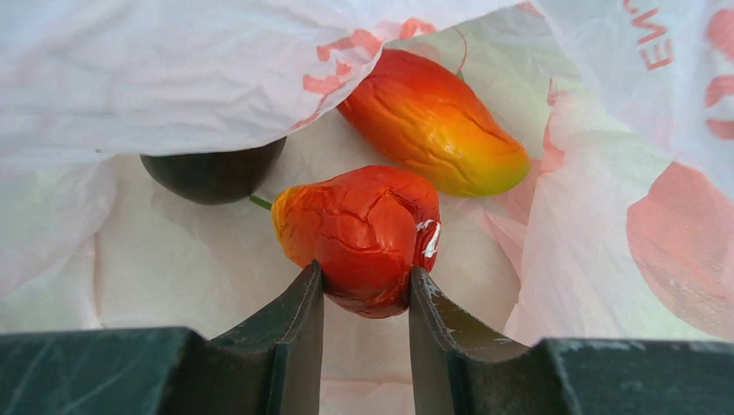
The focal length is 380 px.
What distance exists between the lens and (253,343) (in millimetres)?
73

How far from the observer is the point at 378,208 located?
0.129m

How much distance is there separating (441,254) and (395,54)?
0.357 feet

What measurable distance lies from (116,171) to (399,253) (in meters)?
0.164

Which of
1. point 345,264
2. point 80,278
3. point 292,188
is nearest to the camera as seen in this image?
point 345,264

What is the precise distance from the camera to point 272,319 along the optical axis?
89 mm

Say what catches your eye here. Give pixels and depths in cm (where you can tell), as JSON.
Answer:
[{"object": "wrinkled red fake fruit", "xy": [359, 220], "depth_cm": 12.7}, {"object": "plastic bag", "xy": [173, 70]}, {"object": "orange-yellow mango", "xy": [434, 121], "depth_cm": 18.0}]

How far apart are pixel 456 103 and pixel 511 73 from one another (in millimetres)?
86

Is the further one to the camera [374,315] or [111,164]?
[111,164]

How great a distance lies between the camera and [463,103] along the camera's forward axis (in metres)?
0.185

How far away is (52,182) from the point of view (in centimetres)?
18.7

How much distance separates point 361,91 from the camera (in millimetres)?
188

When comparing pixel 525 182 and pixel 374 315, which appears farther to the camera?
pixel 525 182

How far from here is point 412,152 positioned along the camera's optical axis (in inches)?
7.38

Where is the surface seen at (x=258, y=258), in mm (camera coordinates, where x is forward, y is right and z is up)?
(192, -59, -23)

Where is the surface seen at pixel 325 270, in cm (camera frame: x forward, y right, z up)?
(13.2, -1.7, -2.0)

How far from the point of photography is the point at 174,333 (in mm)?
38

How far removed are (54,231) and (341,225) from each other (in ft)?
0.525
